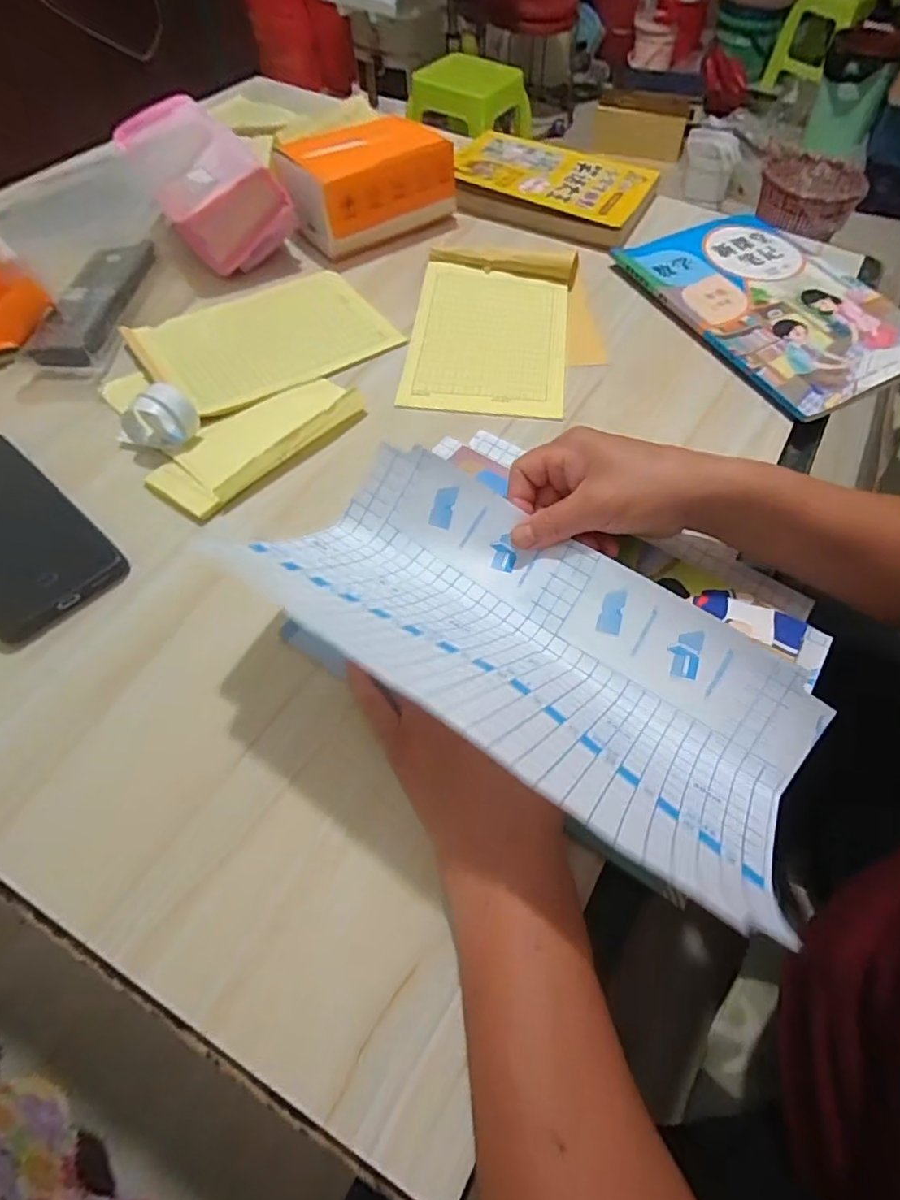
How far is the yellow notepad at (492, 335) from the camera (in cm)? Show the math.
Edge pixels: (408, 343), (567, 342)
Real size ≈ 13.4 cm
Size in pixels = √((567 − 408)² + (343 − 342)²) = 159 px
Focal length ≈ 560 px
Distance from the camera = focal length × real size / size in pixels = 560 × 13.4 / 159 = 47.2 cm
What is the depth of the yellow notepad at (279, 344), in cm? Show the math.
Edge pixels: (147, 378), (375, 308)
Real size ≈ 19.8 cm
Size in pixels = √((375 − 147)² + (378 − 308)²) = 239 px
Distance from the camera = focal length × real size / size in pixels = 560 × 19.8 / 239 = 46.4 cm
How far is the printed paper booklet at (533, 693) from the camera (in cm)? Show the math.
Edge pixels: (230, 555), (796, 924)
Real size ≈ 32.7 cm
Size in pixels = √((796 − 230)² + (924 − 555)²) = 676 px
Distance from the camera = focal length × real size / size in pixels = 560 × 32.7 / 676 = 27.1 cm
